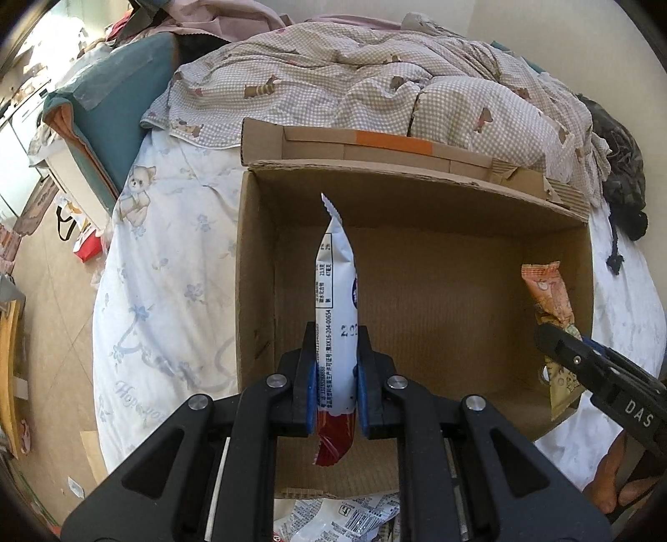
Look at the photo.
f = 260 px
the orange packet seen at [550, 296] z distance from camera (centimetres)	12.2
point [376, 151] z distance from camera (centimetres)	27.9
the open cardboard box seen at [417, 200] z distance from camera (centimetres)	15.2
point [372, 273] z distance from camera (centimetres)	21.8
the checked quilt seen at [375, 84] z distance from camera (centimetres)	34.5
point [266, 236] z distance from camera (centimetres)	16.4
